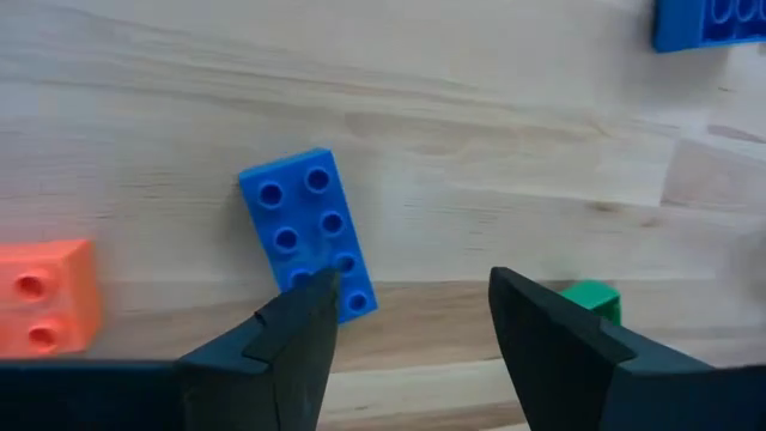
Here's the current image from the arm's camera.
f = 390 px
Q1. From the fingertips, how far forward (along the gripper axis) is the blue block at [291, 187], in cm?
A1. 3.0

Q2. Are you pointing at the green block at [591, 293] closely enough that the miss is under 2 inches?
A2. no

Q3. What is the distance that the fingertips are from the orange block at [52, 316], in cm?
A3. 11.1

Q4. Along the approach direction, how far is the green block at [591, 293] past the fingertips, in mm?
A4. 75

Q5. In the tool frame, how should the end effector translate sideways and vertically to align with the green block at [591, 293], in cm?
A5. right by 9.4, down by 4.7

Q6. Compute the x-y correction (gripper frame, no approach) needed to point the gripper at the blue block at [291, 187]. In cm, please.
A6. left by 4.2, up by 2.1

